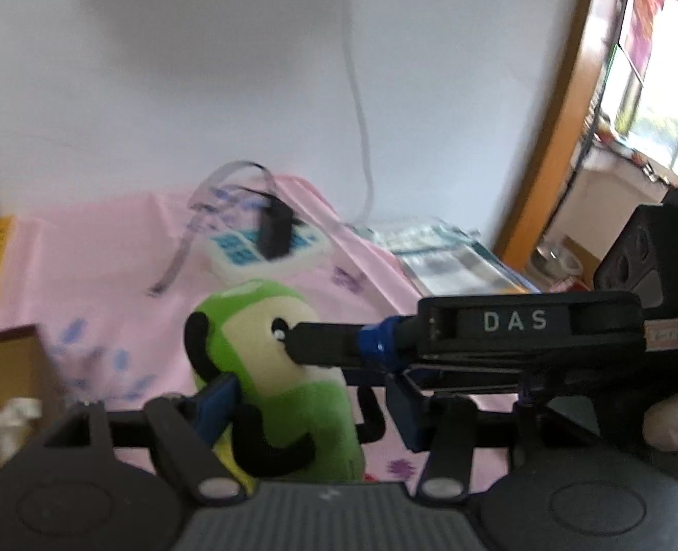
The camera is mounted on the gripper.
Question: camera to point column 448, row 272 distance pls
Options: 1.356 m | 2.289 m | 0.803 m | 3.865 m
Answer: 0.803 m

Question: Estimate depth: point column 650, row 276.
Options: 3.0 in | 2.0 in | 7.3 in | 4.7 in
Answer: 4.7 in

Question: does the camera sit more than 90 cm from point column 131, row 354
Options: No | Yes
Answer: No

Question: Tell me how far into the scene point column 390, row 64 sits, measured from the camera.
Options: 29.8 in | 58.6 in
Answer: 29.8 in

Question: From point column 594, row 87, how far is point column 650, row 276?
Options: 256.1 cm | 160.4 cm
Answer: 160.4 cm

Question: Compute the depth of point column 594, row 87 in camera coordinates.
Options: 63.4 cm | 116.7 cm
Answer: 116.7 cm

